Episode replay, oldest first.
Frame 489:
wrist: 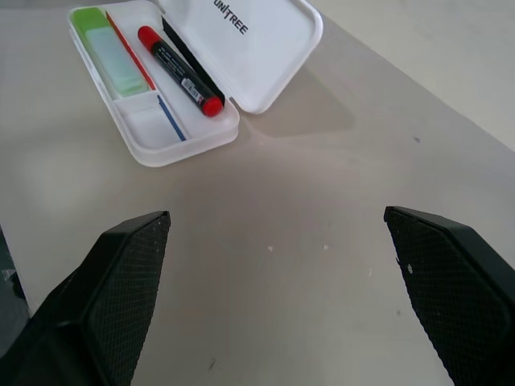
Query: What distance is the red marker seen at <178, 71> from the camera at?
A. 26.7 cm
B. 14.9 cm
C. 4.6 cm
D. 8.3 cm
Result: A.
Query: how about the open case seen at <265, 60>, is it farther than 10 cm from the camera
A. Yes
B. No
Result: A.
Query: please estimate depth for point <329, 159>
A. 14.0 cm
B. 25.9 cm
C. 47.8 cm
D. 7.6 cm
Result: B.
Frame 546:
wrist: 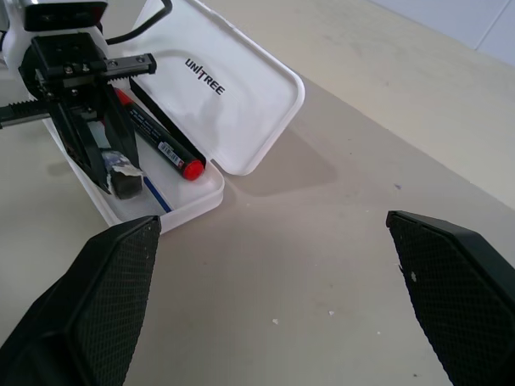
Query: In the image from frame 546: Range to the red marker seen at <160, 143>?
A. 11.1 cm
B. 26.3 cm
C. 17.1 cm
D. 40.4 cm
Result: B.
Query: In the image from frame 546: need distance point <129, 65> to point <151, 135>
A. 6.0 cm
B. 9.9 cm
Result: A.
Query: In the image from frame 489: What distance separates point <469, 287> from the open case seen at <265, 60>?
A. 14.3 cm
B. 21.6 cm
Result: B.
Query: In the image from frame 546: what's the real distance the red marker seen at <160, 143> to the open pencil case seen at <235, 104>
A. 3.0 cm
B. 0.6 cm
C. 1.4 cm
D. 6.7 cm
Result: D.
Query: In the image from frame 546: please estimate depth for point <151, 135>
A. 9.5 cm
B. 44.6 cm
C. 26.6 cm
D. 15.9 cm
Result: C.
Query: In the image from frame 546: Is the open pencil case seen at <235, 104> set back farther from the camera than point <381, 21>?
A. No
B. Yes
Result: A.
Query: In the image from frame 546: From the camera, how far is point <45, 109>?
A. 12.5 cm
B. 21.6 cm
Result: B.
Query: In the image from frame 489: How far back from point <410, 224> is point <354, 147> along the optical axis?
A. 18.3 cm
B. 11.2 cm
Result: A.
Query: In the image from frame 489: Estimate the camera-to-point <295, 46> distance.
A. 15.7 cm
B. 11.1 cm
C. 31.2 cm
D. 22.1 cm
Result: D.
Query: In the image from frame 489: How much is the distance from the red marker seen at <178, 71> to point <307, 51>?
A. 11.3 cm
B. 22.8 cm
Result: A.
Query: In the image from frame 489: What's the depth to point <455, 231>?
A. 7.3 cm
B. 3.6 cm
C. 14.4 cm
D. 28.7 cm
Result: A.
